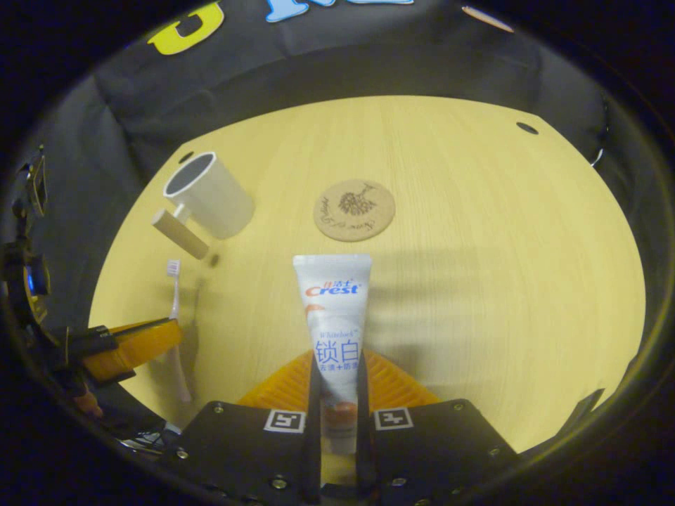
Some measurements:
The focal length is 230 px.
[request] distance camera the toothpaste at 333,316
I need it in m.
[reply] About 0.113 m
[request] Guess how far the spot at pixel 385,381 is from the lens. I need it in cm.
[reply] About 9.6 cm
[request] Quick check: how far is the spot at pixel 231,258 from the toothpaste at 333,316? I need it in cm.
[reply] About 18.3 cm
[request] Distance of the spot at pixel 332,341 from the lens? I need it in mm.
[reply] About 114 mm
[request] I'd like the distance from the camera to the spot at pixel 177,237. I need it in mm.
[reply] About 179 mm
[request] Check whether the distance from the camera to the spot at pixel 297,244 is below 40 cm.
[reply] Yep
